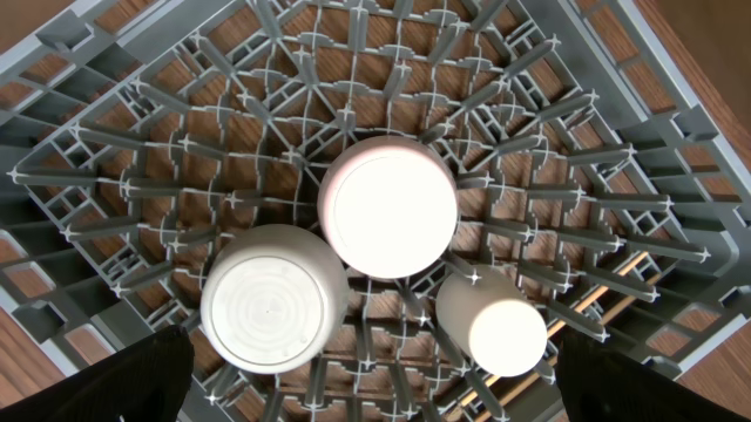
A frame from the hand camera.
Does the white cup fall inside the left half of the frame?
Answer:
No
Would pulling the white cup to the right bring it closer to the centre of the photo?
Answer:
No
